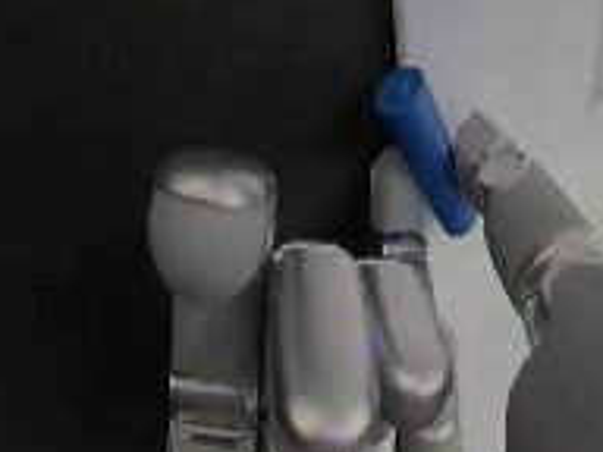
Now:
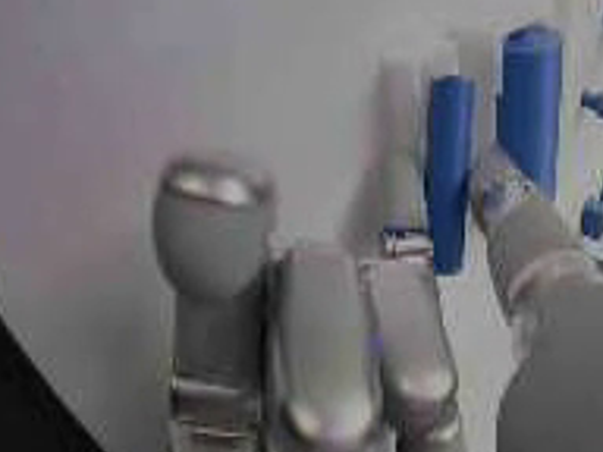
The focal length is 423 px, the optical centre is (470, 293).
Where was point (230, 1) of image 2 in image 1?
out of view
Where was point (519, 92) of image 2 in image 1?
out of view
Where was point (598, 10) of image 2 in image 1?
out of view
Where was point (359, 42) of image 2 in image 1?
out of view
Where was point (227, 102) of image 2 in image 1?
out of view
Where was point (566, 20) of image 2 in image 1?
out of view
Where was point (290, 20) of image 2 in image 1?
out of view
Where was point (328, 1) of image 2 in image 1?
out of view
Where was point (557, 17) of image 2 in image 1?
out of view
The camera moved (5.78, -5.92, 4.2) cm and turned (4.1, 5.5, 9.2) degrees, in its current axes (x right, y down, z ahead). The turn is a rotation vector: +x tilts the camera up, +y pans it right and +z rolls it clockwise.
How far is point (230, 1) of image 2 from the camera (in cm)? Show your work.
Match in image 1: out of view, so can't triangulate
Depth by eye ≈ 8.0 cm
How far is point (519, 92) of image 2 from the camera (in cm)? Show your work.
Match in image 1: out of view, so can't triangulate
Depth by eye ≈ 14.5 cm
